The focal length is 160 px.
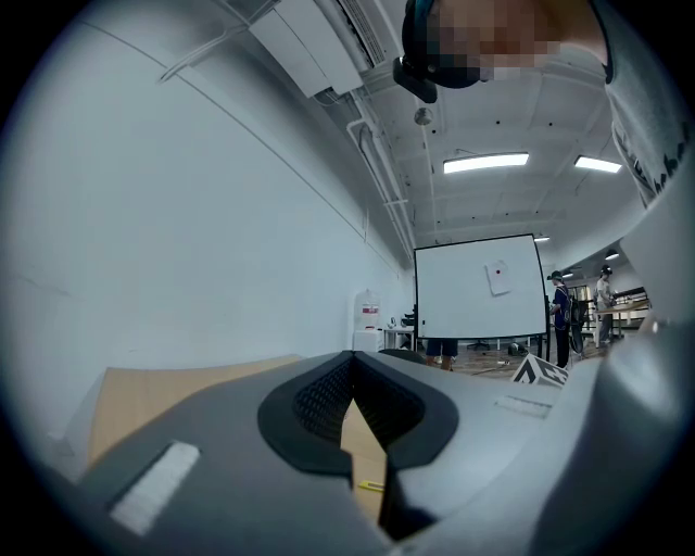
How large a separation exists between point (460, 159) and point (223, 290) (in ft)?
8.019

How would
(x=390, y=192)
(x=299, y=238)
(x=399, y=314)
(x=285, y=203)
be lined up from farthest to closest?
(x=399, y=314) > (x=390, y=192) > (x=299, y=238) > (x=285, y=203)

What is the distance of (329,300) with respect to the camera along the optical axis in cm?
141.8

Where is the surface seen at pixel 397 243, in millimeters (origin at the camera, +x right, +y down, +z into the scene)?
(1267, -825, 4073)

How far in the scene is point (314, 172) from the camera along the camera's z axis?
1.293m

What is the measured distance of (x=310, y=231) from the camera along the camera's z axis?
1.233m

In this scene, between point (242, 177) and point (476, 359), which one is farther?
point (476, 359)

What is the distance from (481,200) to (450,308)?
3.329 metres

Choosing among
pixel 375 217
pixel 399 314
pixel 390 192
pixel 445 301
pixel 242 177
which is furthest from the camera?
pixel 399 314

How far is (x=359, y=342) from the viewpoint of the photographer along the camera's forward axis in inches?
66.12

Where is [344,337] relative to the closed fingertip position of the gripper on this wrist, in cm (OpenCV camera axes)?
(-4.8, 57.0, 148.9)

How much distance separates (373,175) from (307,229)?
1.166 meters

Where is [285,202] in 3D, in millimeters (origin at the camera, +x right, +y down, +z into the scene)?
(-430, -496, 1014)

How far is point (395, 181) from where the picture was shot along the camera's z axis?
5.965ft

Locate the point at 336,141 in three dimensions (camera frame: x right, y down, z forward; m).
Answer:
(-0.151, -1.612, 1.642)

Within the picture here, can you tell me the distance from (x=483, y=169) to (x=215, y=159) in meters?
3.702

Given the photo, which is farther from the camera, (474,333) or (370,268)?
(370,268)

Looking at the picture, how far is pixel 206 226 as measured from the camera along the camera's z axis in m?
0.588

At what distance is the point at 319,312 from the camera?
128.6 cm

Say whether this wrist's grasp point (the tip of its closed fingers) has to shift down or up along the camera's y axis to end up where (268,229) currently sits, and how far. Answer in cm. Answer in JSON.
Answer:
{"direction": "up", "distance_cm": 32.8}

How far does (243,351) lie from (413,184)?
3.520m

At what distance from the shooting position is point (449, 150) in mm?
1917

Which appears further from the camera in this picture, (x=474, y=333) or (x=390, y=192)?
(x=390, y=192)

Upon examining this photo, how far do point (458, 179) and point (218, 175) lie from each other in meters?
3.566

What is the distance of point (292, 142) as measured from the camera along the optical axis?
1051 mm

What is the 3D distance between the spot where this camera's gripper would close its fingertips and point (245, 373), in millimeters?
765

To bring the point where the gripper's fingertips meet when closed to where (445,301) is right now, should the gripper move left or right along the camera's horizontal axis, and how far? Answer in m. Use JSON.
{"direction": "right", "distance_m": 0.813}
